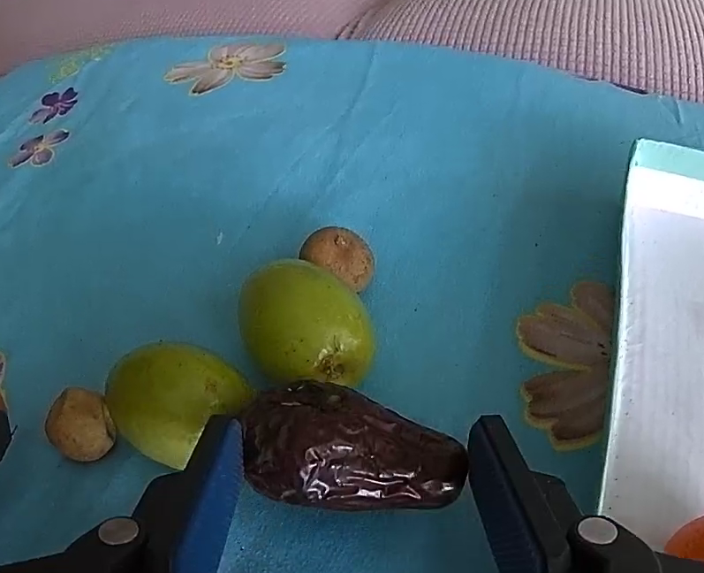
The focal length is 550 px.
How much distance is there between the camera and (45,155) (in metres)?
0.299

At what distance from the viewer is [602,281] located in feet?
0.615

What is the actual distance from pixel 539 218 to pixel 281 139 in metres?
0.137

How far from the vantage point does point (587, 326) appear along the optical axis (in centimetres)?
17.5

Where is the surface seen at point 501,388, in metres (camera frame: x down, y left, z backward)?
(0.032, -0.047, -0.163)

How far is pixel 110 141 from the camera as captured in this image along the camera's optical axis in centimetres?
29.5

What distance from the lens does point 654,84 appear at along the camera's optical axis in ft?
1.040

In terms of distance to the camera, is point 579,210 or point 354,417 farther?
point 579,210

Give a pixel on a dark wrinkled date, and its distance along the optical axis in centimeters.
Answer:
(353,460), 11.6 centimeters

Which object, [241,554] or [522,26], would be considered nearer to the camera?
[241,554]

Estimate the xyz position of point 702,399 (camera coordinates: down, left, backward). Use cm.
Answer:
(3.6, -11.2, -14.4)

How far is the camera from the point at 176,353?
0.488ft

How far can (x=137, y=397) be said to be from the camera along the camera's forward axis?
0.141m

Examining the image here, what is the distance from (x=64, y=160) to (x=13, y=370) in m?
0.157

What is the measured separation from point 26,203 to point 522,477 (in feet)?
0.940

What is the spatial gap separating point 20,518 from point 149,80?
1.000 ft

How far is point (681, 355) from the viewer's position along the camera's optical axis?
0.157 meters
